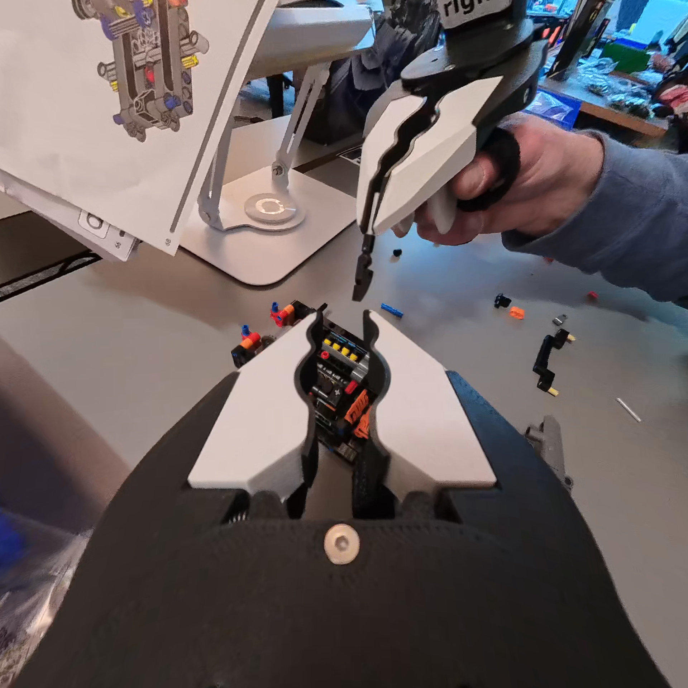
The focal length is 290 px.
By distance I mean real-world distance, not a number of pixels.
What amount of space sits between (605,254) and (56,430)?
435 millimetres

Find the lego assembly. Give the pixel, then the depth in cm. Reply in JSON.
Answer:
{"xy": [337, 366], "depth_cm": 21.1}

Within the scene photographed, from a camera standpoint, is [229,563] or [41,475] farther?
[41,475]

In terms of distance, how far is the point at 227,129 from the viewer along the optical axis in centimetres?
22.6

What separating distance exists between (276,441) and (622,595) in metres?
0.256

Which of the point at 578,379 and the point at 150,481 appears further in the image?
the point at 578,379

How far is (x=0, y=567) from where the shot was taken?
0.414ft

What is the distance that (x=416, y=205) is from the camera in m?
0.136

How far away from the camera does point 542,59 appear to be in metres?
0.141

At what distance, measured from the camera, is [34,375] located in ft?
0.674

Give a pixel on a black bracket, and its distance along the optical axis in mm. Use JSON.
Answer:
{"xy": [543, 357], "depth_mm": 279}

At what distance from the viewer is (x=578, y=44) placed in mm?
1311

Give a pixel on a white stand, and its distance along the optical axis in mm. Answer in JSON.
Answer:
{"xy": [268, 253], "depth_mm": 314}

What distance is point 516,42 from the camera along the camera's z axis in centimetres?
14.8

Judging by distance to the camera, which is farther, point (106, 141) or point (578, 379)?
point (578, 379)

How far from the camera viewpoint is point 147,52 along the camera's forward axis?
0.126 metres

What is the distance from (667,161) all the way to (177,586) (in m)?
0.364

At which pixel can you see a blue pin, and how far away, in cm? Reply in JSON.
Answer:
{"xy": [391, 310], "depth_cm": 29.0}

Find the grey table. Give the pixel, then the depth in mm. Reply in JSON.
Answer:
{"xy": [149, 335], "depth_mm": 238}

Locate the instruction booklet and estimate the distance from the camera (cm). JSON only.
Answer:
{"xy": [111, 93], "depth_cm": 13.0}

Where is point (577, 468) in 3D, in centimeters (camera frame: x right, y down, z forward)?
(18.1, 9.7, 22.5)

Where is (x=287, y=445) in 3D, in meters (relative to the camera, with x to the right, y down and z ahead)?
(-0.014, 0.025, 0.070)

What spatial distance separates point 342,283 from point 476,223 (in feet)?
0.470
